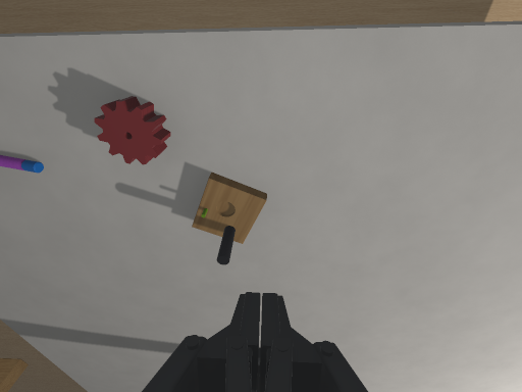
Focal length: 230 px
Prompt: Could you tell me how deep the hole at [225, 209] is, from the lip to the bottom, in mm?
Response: 4

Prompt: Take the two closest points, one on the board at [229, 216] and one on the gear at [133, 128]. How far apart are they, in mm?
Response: 46

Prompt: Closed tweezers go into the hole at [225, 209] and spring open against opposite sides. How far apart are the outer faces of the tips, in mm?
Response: 20

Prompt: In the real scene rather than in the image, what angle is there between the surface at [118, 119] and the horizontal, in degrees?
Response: 0

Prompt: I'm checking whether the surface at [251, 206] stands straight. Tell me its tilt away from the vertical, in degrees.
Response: 90

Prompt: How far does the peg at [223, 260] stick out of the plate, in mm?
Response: 42

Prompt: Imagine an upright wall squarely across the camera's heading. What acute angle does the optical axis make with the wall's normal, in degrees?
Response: 57

